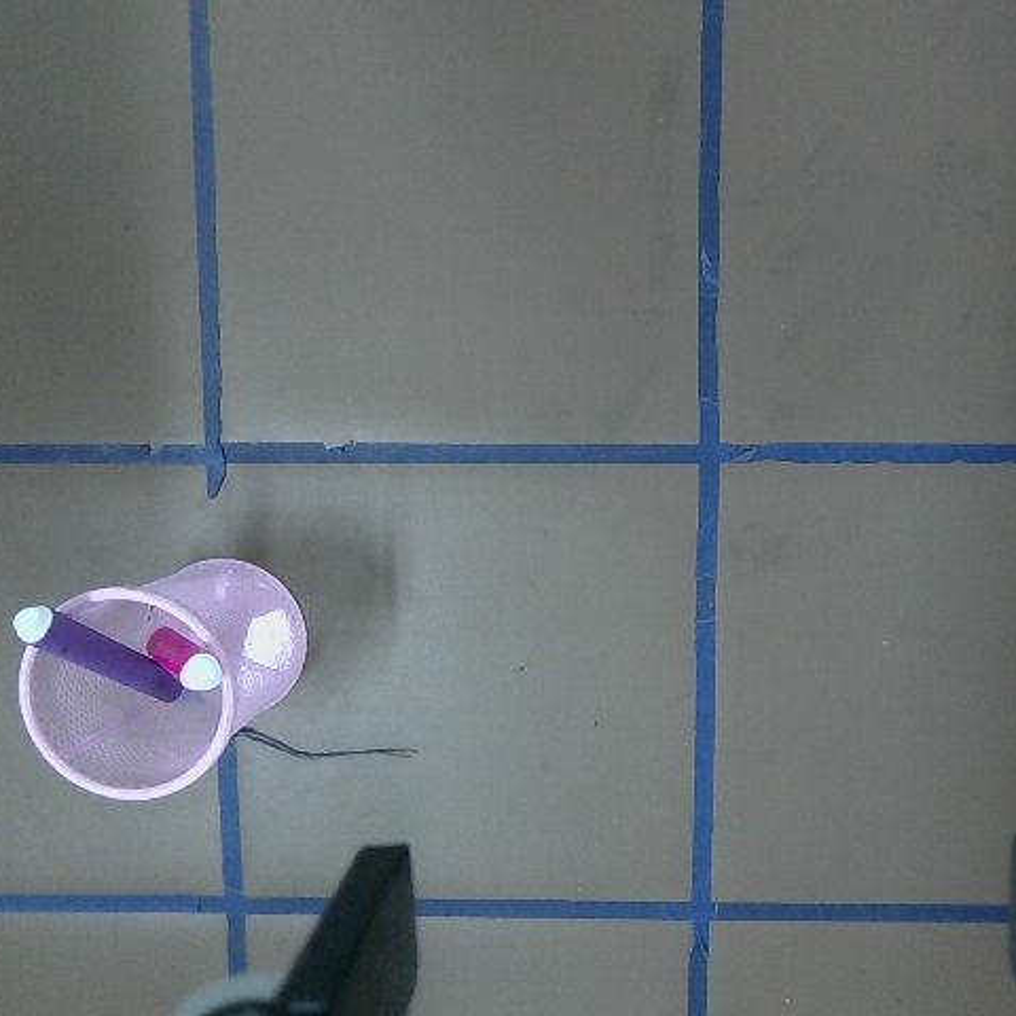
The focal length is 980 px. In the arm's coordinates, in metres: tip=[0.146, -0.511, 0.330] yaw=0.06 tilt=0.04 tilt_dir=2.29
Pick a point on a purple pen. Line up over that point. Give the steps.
Purple pen: pixel (47, 629)
Where the gripper would land: (677, 585)
Gap right in the picture ~ -0.238 m
Gap up in the picture ~ 0.004 m
Picture right, in the arm's axes = (cos(yaw), sin(yaw)) = (cos(0.06), sin(0.06)) = (0.998, 0.060)
Picture up, in the arm's axes = (-sin(yaw), cos(yaw)) = (-0.060, 0.998)
Move = gap right * picture right + gap up * picture up = -0.238 * (0.998, 0.060) + 0.004 * (-0.060, 0.998) = (-0.238, -0.010) m
Goal = tip + move = (0.146, -0.511) + (-0.238, -0.010) = (-0.092, -0.521) m
Length of the move = sqrt((-0.238)**2 + (-0.010)**2) = 0.238 m
Lined up to begin with (within 0.02 m)? 0.238 >= 0.02, so no
